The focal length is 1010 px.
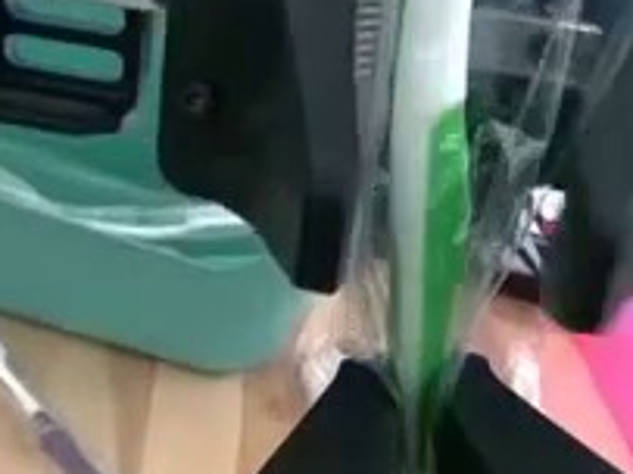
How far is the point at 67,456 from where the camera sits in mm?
438

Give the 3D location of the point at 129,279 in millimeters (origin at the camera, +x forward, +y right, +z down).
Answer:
(484, -89, 20)

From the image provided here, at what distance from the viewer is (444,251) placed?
0.097 metres

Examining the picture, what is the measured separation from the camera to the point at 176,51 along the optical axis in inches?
6.03

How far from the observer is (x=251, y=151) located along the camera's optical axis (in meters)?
0.155

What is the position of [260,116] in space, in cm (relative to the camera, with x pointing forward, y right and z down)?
(15.2, -0.8, -1.8)

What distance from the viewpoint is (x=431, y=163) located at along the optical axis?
3.81 inches

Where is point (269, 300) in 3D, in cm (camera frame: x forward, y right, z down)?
(50.0, -2.3, 3.1)

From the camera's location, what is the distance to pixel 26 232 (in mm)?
470

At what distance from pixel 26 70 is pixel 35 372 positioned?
0.319 m

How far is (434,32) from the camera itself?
96mm

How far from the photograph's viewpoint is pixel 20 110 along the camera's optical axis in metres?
0.180

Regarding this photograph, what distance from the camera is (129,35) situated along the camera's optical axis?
0.181 meters
